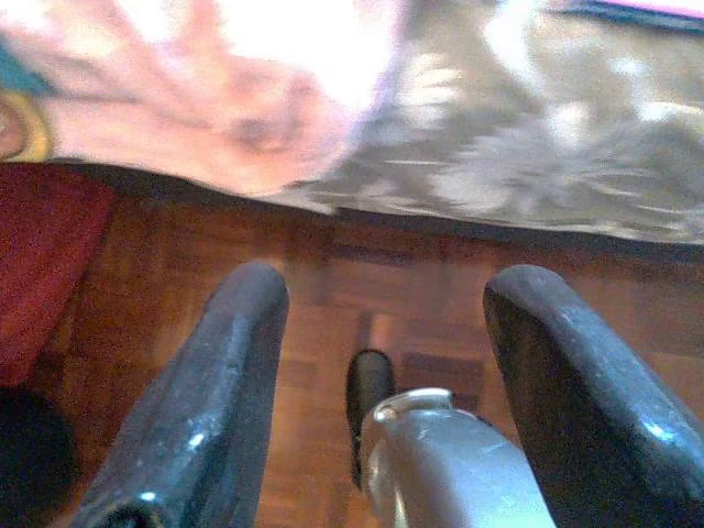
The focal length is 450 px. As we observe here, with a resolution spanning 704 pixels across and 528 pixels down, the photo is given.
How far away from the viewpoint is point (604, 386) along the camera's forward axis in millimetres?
61

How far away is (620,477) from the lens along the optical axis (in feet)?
0.189

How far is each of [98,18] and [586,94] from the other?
0.284 m

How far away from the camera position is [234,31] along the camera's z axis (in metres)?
0.216

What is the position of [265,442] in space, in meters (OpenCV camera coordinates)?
(-0.016, 0.032, 0.080)

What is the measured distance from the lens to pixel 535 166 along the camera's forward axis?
0.333m

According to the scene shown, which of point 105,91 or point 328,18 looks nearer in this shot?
point 328,18

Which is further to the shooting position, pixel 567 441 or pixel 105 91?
pixel 105 91

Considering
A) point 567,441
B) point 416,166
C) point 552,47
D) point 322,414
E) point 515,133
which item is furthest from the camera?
point 322,414

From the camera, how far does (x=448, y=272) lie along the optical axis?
2.196 feet

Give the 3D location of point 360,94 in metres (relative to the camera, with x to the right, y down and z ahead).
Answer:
(0.003, -0.091, 0.237)

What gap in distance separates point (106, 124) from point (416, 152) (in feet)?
0.711

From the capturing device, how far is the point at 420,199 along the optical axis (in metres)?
0.409

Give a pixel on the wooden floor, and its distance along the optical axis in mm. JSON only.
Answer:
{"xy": [330, 286], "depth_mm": 680}

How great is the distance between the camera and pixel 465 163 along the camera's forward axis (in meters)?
0.339

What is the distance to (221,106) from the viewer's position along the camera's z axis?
0.244 metres

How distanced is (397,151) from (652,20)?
0.550 feet

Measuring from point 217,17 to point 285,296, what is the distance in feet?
0.595
